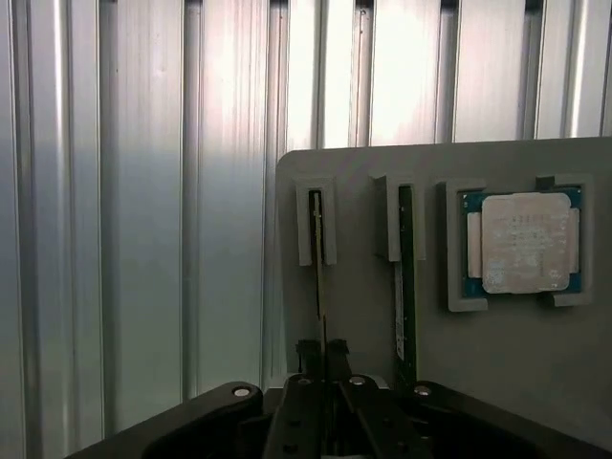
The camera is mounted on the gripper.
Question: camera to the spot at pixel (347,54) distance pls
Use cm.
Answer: Maybe 17.6 cm.

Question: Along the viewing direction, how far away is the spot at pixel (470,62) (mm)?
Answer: The spot at pixel (470,62) sits about 176 mm away.

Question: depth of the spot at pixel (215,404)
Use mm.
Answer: Estimated at 93 mm.

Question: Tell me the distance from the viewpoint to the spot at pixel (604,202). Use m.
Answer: I'd say 0.172 m.

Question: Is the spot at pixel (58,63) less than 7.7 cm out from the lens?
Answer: no

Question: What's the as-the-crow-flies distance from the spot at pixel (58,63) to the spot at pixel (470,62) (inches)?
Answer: Just about 7.7 in.

